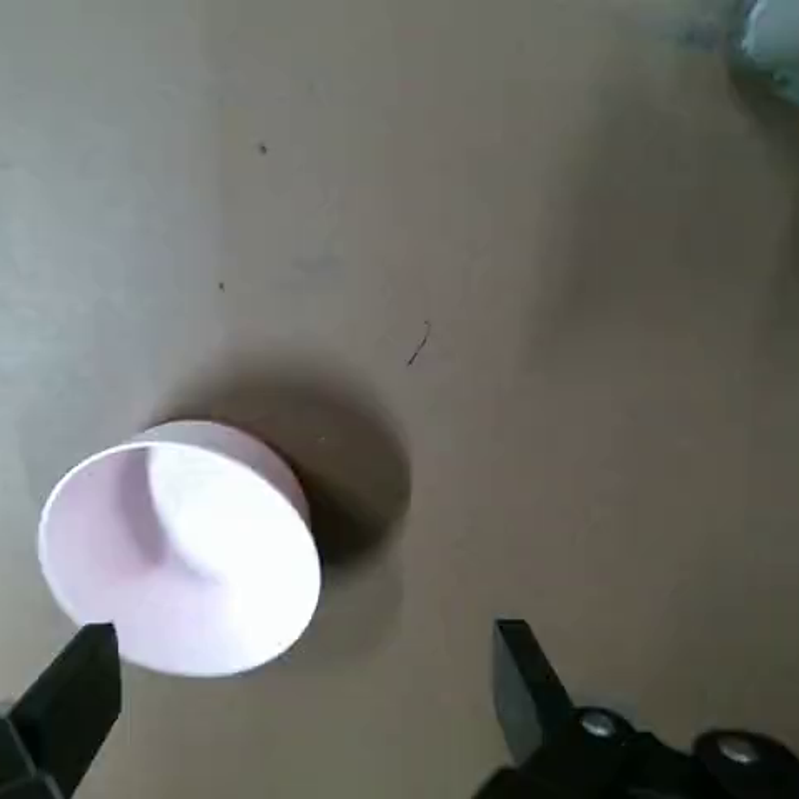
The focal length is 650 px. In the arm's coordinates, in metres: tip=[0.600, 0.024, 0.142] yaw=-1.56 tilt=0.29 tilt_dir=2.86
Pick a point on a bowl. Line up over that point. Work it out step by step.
Bowl: at (183, 551)
Going straight down, the gripper lands at: (354, 405)
Error right in the image ≈ -0.087 m
Error up in the image ≈ -0.083 m
Image right, in the arm's axes = (cos(yaw), sin(yaw)) = (cos(-1.56), sin(-1.56)) = (0.011, -1.000)
Image up, in the arm's axes = (-sin(yaw), cos(yaw)) = (1.000, 0.011)
Move = error right * image right + error up * image up = -0.087 * (0.011, -1.000) + (-0.083) * (1.000, 0.011) = (-0.084, 0.086) m
Goal = tip + move = (0.600, 0.024) + (-0.084, 0.086) = (0.516, 0.110) m
Length of the move = sqrt((-0.084)^2 + 0.086^2) = 0.120 m
Lined up before the move (within 0.02 m)? 0.120 >= 0.02, so no
